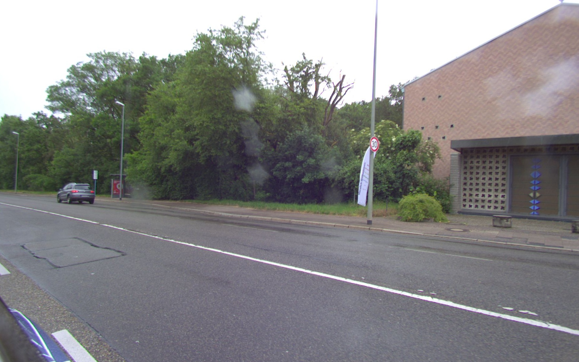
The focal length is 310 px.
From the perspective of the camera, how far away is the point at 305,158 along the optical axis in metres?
20.1

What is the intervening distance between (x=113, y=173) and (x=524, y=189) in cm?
4603

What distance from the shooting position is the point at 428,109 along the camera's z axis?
2263 centimetres

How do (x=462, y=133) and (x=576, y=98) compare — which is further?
(x=462, y=133)

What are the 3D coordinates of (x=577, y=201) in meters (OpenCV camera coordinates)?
(13.81, 0.98, 15.11)

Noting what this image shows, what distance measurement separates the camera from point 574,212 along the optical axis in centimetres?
1512

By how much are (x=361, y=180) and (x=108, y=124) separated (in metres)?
36.1

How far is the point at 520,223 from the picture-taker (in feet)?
45.9

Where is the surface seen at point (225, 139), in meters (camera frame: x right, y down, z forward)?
(-4.35, -2.73, 21.01)

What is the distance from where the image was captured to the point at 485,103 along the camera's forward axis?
20.5 meters

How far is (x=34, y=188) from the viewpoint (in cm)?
5914

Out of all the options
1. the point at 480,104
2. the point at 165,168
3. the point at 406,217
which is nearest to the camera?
the point at 406,217

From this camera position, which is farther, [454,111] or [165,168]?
[165,168]

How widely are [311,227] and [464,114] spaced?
1515cm

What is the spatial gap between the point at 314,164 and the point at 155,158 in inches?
715

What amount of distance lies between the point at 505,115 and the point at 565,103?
2.84 m

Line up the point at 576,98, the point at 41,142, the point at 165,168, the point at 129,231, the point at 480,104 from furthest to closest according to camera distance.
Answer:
1. the point at 41,142
2. the point at 165,168
3. the point at 480,104
4. the point at 576,98
5. the point at 129,231

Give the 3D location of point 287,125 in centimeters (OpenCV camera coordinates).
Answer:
(-17, -368, 2115)

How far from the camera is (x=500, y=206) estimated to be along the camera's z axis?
1688cm

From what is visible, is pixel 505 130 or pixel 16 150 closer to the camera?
pixel 505 130

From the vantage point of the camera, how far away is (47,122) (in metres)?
58.2

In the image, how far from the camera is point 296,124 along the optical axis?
2200 centimetres

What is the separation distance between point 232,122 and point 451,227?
14091 millimetres
